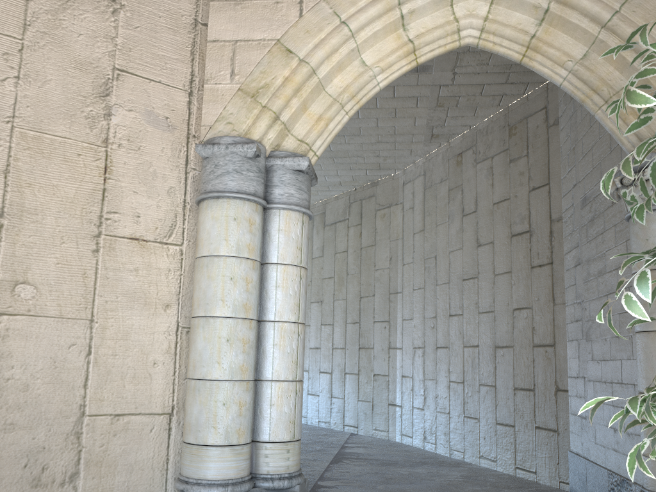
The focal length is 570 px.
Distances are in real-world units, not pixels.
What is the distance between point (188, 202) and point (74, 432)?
3.26 feet

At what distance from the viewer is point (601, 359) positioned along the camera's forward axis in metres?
3.68

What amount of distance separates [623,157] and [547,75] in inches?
49.1

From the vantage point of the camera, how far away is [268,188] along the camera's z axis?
2.34 metres

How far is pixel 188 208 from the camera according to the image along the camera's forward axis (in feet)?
7.83

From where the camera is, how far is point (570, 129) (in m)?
4.40

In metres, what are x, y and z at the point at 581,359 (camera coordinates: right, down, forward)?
(1.82, 0.62, 4.07)

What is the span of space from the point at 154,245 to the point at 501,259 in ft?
12.3

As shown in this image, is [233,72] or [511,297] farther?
[511,297]

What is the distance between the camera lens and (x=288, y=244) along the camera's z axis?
7.57ft

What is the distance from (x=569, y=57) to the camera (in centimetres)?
234

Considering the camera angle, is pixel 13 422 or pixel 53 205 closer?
pixel 13 422

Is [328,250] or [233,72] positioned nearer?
[233,72]

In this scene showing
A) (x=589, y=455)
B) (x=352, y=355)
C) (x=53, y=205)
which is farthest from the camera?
(x=352, y=355)

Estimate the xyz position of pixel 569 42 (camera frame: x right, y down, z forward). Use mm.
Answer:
(997, -950, 2346)

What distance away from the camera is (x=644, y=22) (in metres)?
2.17

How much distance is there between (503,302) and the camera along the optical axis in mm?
5166

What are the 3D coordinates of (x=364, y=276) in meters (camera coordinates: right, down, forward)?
(0.49, 0.05, 7.63)

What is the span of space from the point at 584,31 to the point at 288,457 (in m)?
2.06

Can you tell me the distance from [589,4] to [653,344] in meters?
1.33

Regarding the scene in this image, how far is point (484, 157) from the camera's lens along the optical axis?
562 cm

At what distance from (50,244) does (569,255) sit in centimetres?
370

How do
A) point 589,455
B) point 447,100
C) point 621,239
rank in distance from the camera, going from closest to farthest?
1. point 621,239
2. point 589,455
3. point 447,100
